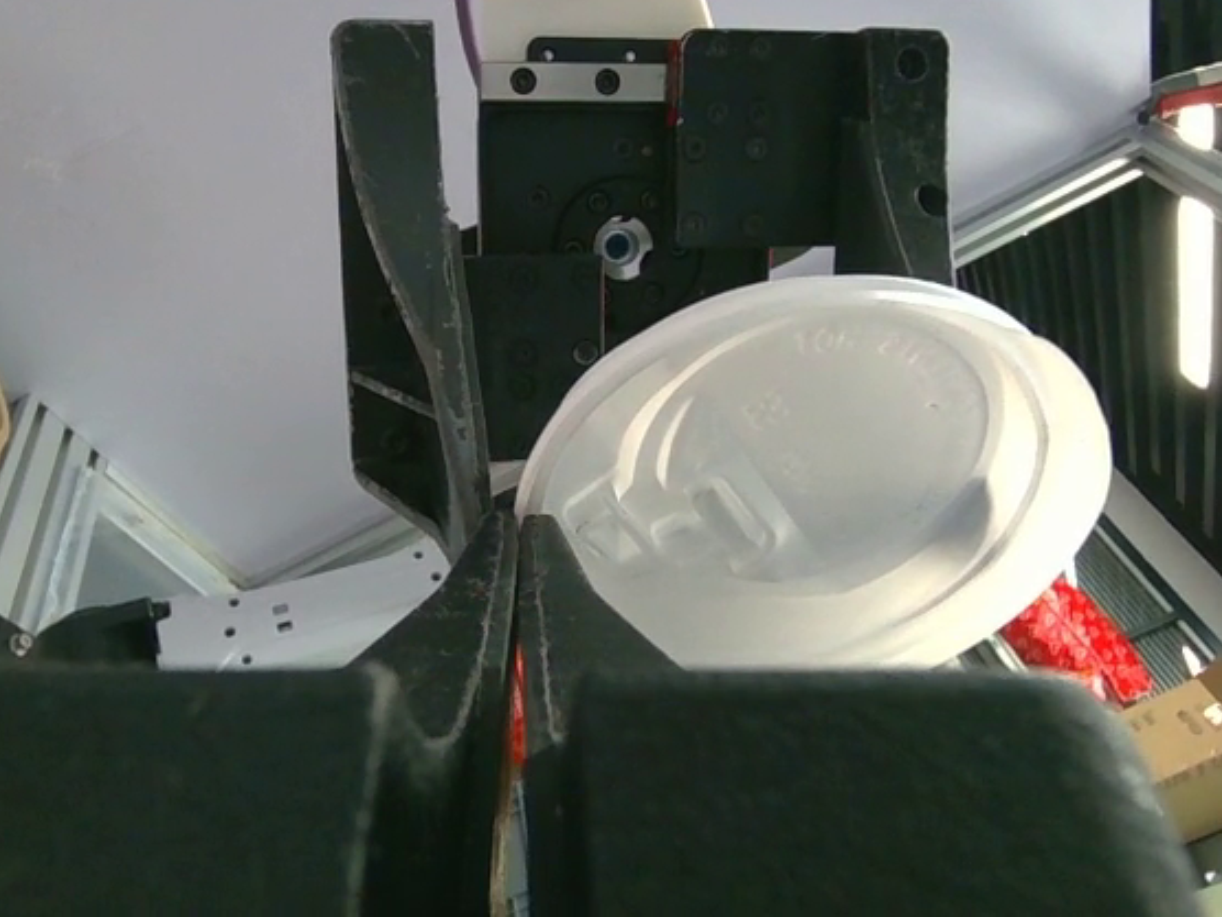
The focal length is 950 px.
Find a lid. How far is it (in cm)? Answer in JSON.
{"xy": [820, 467], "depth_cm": 16.1}
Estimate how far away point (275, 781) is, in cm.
3.1
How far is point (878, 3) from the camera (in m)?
0.687
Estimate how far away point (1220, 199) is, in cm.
70.3
